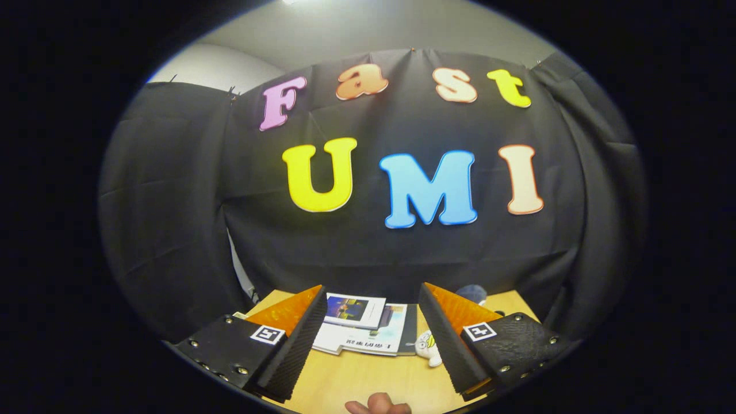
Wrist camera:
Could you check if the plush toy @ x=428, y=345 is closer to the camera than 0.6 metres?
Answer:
yep
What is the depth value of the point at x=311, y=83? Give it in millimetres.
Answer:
around 694 millimetres
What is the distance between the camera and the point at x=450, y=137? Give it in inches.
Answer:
around 23.7 inches
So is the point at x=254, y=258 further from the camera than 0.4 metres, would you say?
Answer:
yep
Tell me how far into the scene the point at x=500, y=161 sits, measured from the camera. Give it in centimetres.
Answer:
around 56.2 centimetres
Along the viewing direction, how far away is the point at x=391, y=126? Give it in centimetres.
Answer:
around 64.7 centimetres
